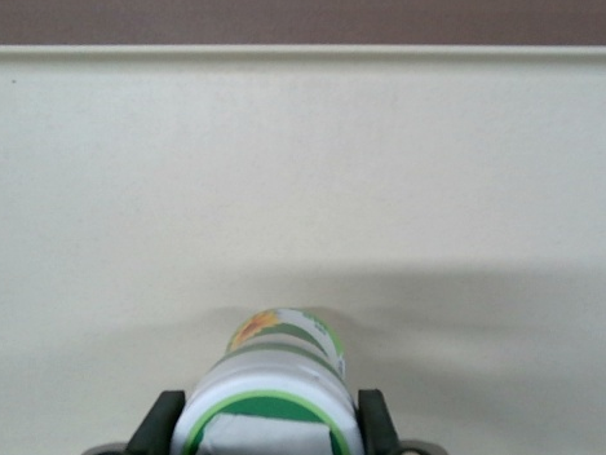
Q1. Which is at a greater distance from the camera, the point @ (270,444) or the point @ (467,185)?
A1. The point @ (467,185)

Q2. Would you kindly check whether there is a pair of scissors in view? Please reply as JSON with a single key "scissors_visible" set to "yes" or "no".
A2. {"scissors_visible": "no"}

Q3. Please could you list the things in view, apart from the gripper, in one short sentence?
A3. There is a white and green container, a pale cream surface with a raised-looking edge, and a brown strip beyond it.

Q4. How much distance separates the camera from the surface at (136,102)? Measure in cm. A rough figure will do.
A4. 24 centimetres

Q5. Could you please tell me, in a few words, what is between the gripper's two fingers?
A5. A white and green container

